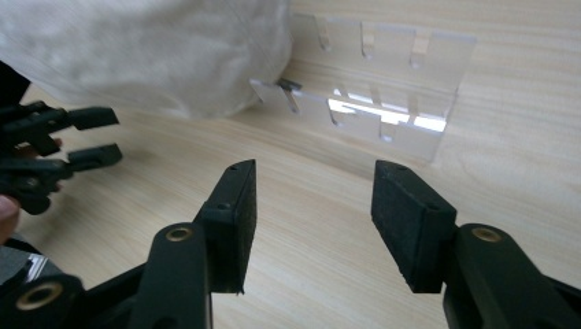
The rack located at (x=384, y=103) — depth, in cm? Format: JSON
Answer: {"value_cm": 27.0}
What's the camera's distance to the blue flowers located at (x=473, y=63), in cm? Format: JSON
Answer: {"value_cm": null}
